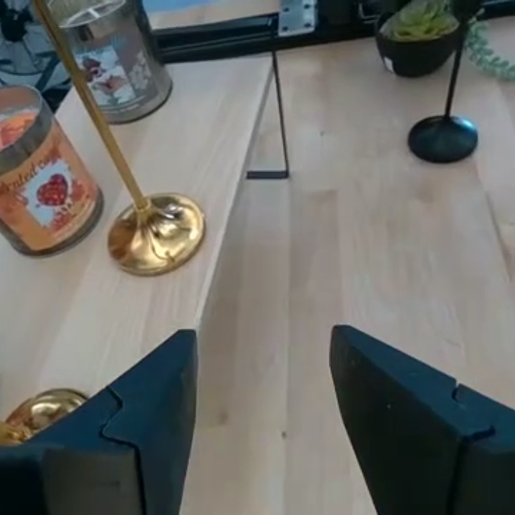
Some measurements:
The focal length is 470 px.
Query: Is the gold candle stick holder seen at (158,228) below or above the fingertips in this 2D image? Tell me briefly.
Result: In the 2D image, the gold candle stick holder seen at (158,228) is above the fingertips.
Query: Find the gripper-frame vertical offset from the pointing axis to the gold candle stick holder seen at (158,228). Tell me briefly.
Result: The gripper should go 2.4 cm down.
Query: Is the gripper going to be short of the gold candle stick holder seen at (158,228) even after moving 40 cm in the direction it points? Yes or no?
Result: No
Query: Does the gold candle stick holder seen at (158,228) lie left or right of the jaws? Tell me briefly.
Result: I'd say left.
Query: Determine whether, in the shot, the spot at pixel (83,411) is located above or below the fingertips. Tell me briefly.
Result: In the shot, the spot at pixel (83,411) is below the fingertips.
